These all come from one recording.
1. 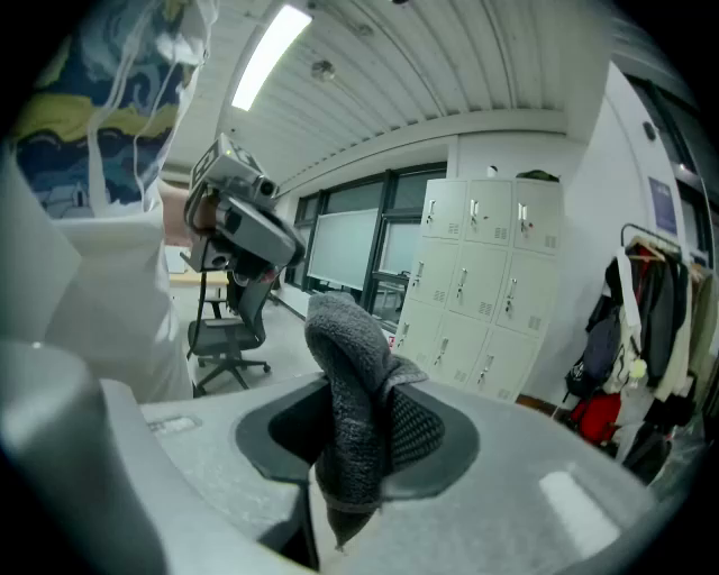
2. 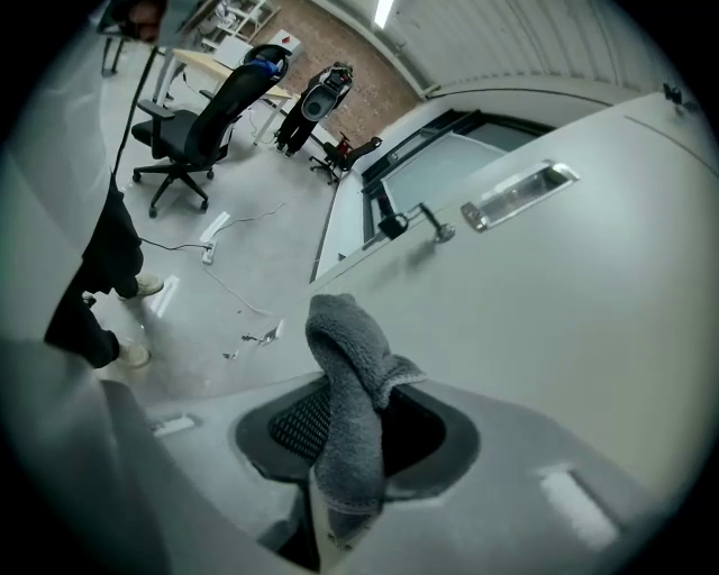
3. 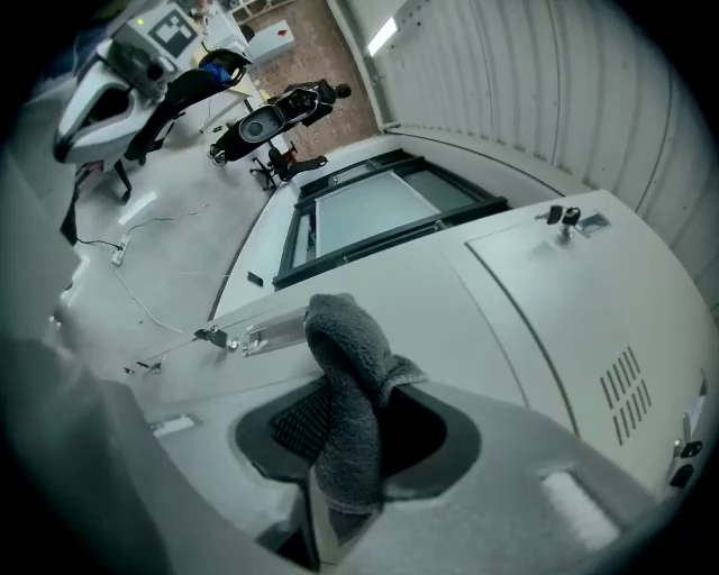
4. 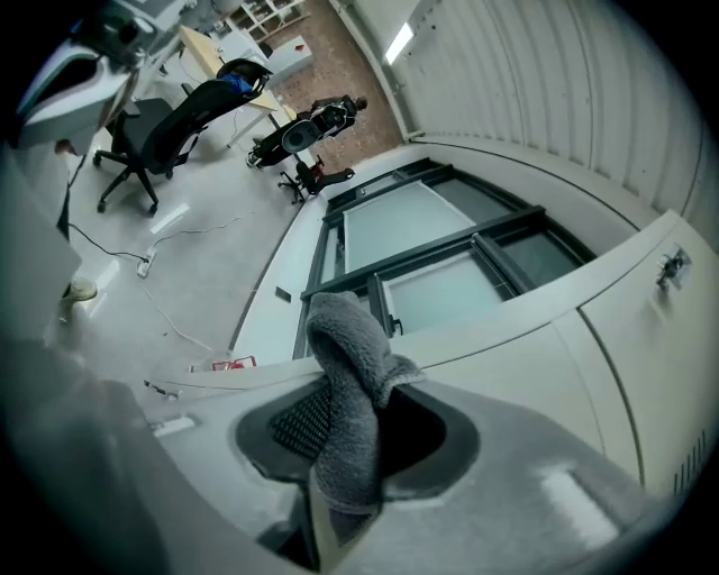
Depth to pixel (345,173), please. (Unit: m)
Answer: 2.6 meters
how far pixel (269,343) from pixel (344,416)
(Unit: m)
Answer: 1.2 meters
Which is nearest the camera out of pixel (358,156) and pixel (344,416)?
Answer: Pixel (344,416)
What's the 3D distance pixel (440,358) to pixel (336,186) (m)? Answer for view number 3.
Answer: 2.9 meters
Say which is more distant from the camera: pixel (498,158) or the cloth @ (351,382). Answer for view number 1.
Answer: Pixel (498,158)
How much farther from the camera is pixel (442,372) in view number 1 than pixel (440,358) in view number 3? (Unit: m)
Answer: 0.9 meters
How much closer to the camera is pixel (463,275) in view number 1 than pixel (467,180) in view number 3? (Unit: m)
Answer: 0.6 meters
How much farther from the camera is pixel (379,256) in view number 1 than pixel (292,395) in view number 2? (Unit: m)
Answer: 2.3 meters
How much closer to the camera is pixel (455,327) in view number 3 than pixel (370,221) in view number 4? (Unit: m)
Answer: 2.0 meters
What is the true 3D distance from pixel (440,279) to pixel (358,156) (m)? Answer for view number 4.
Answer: 3.9 meters
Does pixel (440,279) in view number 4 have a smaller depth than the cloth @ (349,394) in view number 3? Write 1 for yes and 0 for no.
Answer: 0
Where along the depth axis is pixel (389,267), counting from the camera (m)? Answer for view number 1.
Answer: 2.3 meters
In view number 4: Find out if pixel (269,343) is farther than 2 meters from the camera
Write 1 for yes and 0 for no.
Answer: 0
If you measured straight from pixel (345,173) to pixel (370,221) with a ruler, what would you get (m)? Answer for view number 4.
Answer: 1.3 meters
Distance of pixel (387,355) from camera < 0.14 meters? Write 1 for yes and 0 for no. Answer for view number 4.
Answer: 1
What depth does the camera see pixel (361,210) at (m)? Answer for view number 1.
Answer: 2.6 meters
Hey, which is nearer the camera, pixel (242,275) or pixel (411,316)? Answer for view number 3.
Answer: Pixel (411,316)
